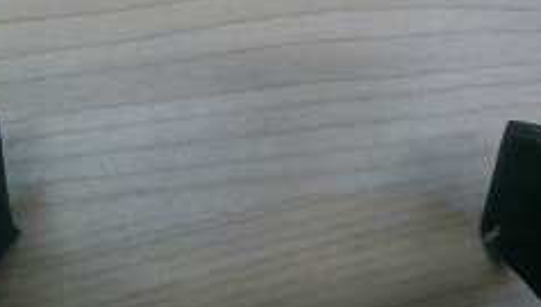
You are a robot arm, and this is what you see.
Prompt: which of the spot at pixel (71, 121) and the spot at pixel (514, 30) does the camera see from farther away
Response: spot at pixel (514, 30)

Prompt: The spot at pixel (533, 10) from the spot at pixel (430, 164), distance? [inches]
Response: 2.0

Prompt: What's the camera's distance to the spot at pixel (533, 10)? [inches]
Response: 4.9

Prompt: How far off is the spot at pixel (444, 60) from whoever took this picture? [inches]
Response: 4.6

Prompt: how far is the spot at pixel (310, 133) from the spot at pixel (71, 121) in real life
[inches]
Response: 2.0

